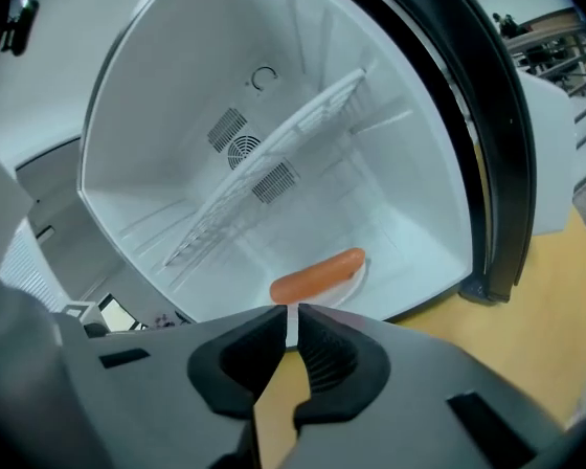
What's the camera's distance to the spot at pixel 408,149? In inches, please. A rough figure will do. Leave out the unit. 4
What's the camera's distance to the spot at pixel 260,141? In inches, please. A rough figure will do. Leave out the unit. 10
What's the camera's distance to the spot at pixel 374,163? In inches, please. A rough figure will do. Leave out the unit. 9
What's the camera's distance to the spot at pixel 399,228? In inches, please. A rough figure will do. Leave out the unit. 9
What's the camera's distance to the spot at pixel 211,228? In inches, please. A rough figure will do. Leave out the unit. 14
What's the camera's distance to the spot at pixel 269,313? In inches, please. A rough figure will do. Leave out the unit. 4
